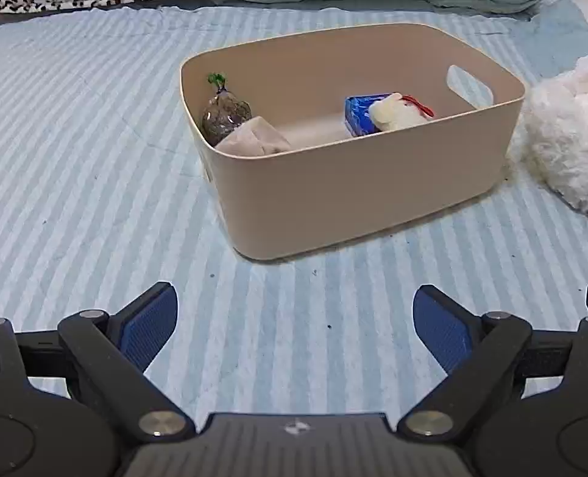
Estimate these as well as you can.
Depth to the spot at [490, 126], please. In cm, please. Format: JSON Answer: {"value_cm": 34.6}
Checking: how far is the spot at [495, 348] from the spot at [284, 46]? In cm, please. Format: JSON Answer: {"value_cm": 42.5}
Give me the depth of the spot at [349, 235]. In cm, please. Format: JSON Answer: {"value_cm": 38.2}
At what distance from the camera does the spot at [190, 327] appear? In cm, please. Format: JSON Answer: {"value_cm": 33.4}
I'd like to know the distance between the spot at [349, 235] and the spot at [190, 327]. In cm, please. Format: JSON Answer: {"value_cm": 15.0}
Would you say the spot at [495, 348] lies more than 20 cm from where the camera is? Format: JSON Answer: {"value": false}
